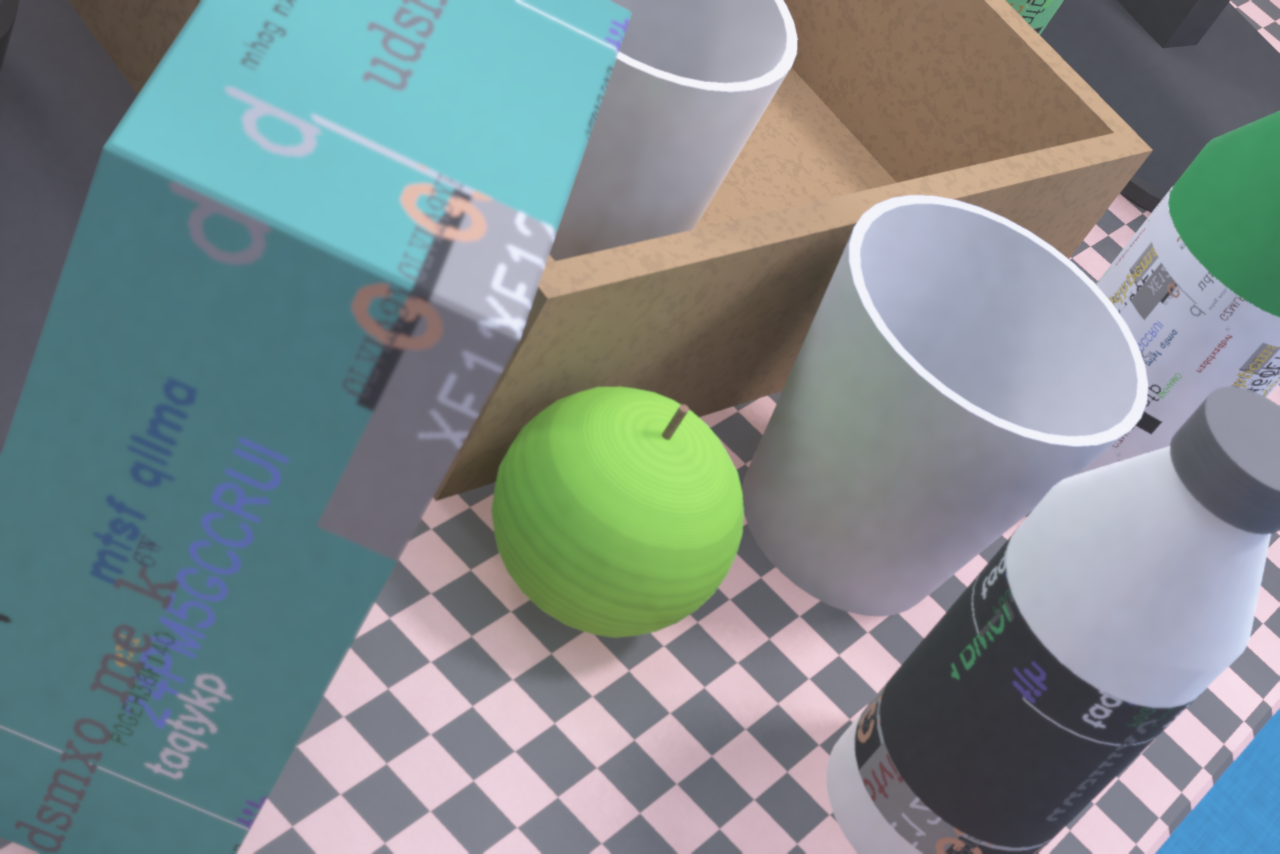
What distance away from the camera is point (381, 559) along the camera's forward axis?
0.35m

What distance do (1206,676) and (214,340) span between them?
0.24 m

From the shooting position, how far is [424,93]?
0.34 meters

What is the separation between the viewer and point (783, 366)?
610 mm

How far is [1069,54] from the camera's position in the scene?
0.83 meters

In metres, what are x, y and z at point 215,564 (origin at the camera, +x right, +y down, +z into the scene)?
(-0.072, 0.023, 0.358)

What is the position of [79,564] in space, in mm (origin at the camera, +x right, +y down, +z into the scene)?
(-97, 24, 364)

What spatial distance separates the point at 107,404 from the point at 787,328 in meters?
0.28

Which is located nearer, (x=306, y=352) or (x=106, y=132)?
(x=306, y=352)

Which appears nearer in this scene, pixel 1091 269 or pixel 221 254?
pixel 221 254

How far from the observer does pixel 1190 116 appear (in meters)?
0.84

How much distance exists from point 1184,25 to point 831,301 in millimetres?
396

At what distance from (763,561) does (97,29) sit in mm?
242

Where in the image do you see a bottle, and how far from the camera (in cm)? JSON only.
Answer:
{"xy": [1070, 646], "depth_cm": 45.5}

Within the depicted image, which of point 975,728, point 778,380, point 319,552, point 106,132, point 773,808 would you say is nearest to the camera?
point 319,552

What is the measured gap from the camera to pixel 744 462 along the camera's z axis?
596mm

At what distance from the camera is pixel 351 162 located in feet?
1.07

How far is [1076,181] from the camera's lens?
641 mm
